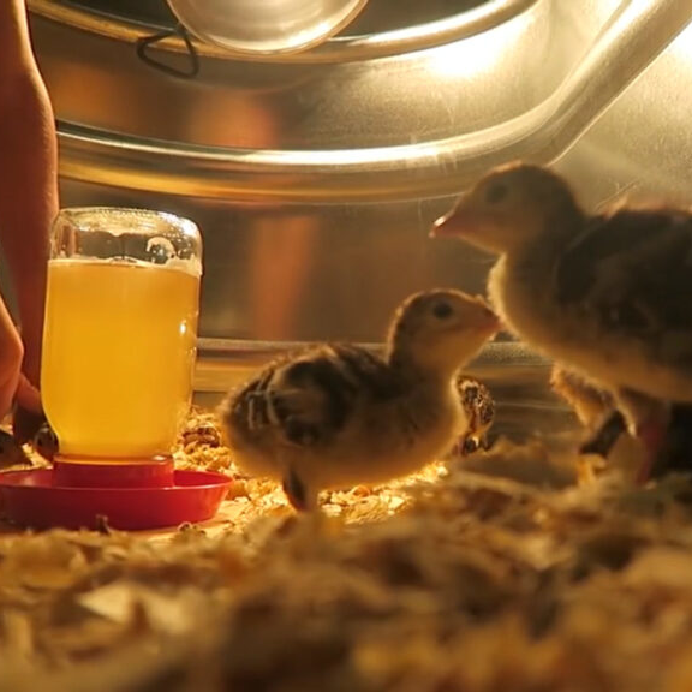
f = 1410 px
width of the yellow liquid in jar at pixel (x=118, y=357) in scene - 9.3 centimetres
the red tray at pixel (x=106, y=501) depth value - 77.2 centimetres
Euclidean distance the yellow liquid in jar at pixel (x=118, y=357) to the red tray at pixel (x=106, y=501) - 11.7 centimetres
